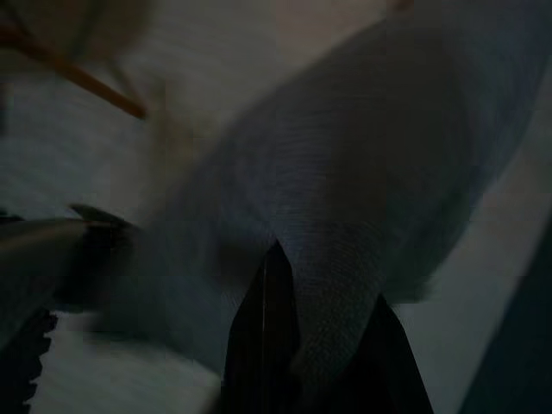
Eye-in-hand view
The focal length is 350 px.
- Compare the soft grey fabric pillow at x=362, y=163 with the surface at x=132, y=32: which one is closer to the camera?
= soft grey fabric pillow at x=362, y=163
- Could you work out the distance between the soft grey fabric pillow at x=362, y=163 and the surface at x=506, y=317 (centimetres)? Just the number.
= 54.7
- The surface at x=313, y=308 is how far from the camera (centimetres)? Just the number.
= 6.5
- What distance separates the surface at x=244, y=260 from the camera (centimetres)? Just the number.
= 10.5
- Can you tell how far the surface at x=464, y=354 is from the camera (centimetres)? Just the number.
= 51.0
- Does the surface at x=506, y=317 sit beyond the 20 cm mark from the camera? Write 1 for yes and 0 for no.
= 1
